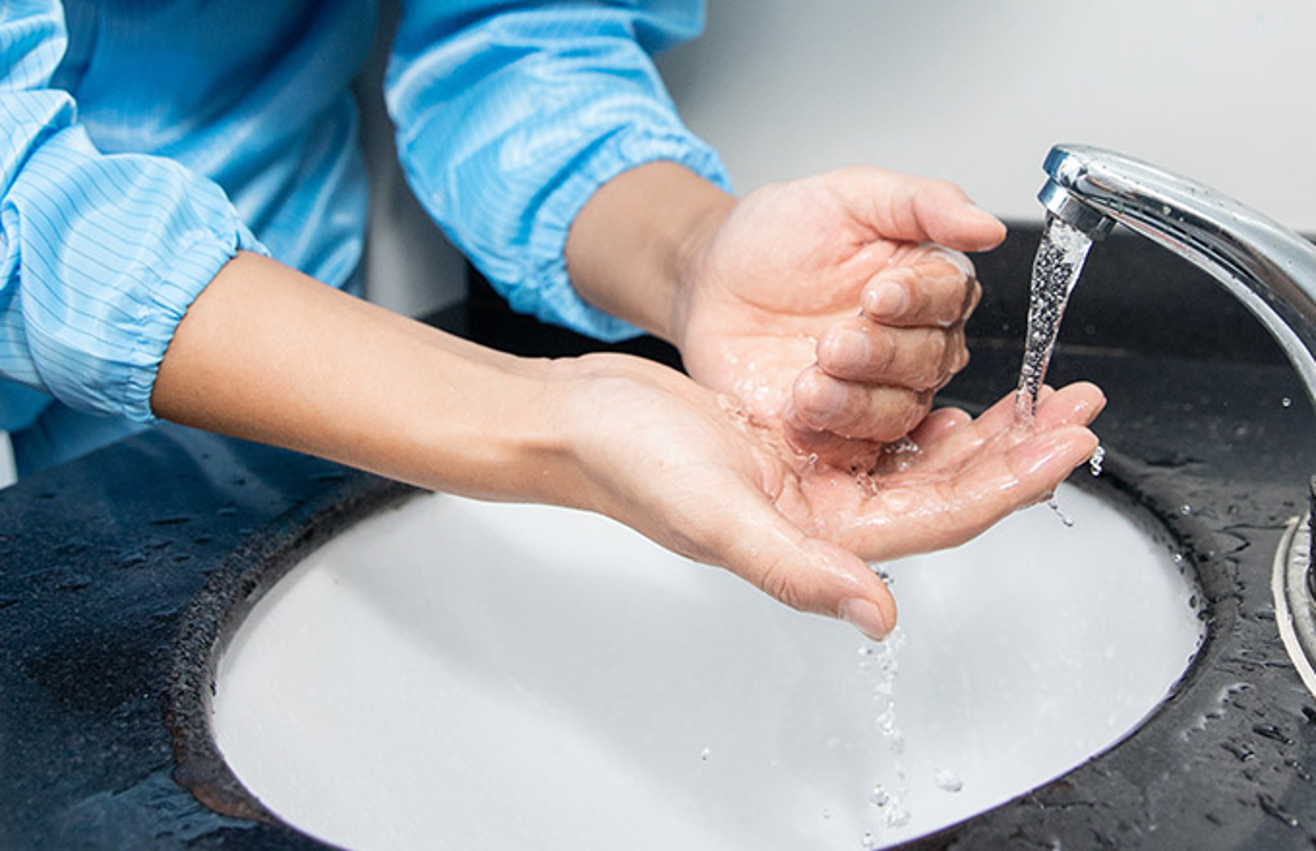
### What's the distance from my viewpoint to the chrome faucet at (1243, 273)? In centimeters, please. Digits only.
63.4

